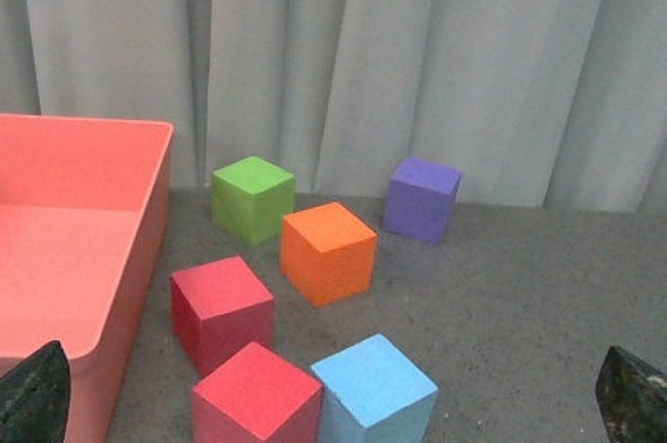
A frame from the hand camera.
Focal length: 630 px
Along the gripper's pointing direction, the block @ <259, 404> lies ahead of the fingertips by 209 millimetres.
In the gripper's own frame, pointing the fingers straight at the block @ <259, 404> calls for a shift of 17 millimetres to the left and 208 millimetres down.
